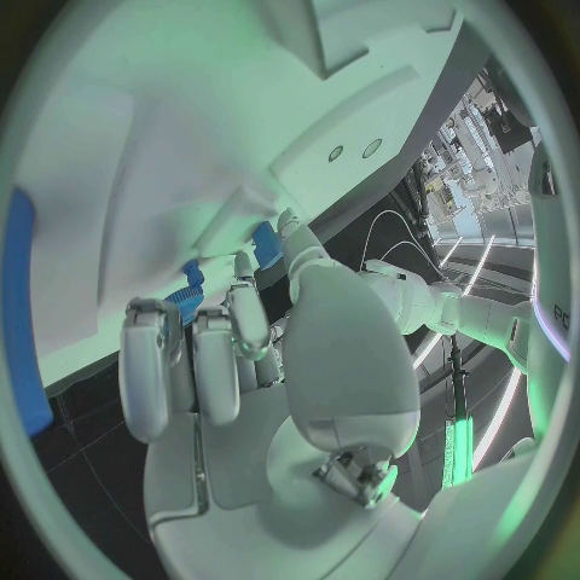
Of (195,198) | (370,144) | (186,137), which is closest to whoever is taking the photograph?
(186,137)

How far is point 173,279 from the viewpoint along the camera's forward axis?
116 mm

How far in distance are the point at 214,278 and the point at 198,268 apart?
2.62 inches

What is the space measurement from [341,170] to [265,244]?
8.7cm

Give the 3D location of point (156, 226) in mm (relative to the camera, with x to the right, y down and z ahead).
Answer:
(-61, -24, 62)

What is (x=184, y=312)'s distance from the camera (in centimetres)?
14.8

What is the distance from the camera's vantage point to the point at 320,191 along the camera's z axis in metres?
0.14

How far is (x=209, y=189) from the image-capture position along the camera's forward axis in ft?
0.23

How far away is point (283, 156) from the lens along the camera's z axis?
0.267 feet

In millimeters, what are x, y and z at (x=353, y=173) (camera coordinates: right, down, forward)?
(73, -100, 148)

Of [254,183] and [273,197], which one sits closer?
[254,183]

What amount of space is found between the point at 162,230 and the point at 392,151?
0.24m

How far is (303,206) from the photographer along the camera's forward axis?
14.9cm

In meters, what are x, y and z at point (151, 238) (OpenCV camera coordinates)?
(-0.067, -0.021, 0.065)

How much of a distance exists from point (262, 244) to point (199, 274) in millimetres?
54

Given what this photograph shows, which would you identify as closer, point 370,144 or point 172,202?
point 172,202

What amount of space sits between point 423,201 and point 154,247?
779 millimetres

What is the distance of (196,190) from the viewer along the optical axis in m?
0.06

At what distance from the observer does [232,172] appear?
0.230ft

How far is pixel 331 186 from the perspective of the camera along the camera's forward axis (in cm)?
15.0

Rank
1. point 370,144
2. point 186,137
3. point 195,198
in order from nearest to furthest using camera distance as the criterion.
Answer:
1. point 186,137
2. point 195,198
3. point 370,144

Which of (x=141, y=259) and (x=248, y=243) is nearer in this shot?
(x=141, y=259)

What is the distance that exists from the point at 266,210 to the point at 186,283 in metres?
0.09
